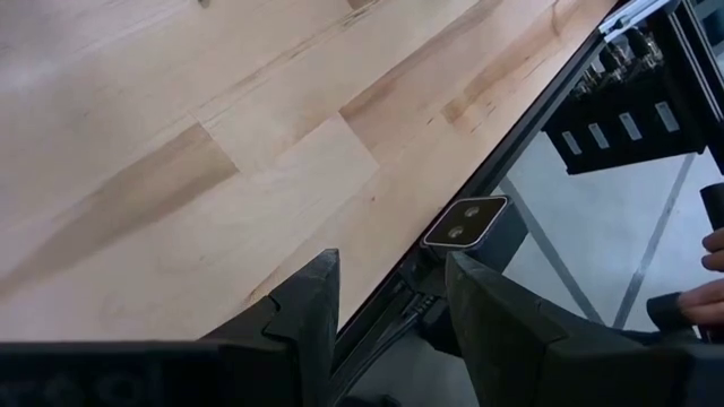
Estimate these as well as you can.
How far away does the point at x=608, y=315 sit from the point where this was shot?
Estimated at 172.9 cm.
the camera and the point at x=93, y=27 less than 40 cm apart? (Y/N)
Y
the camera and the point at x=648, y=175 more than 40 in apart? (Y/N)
Y
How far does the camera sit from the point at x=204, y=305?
Estimated at 17.5 cm.
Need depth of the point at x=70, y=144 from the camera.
Somewhere near 15.7 cm.
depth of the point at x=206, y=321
Close to 17.4 cm.
